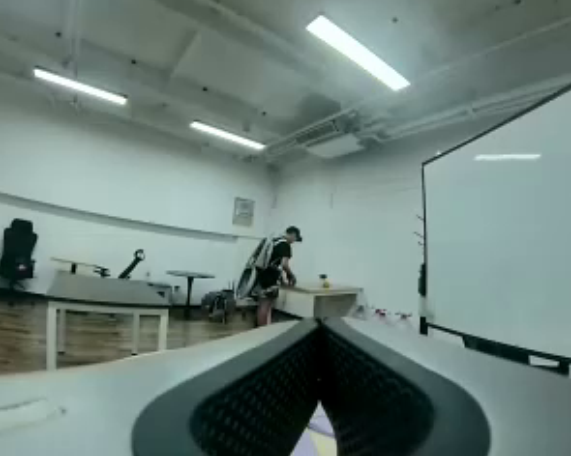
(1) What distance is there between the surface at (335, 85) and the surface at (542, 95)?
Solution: ~2.44 m
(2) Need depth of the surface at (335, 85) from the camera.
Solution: ~3.48 m
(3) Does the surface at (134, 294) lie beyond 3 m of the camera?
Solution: no
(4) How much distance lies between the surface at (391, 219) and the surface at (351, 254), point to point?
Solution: ~0.86 m
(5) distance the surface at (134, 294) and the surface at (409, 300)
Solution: ~2.95 m
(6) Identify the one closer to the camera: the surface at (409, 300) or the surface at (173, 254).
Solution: the surface at (409, 300)
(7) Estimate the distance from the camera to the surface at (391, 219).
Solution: ~3.79 m
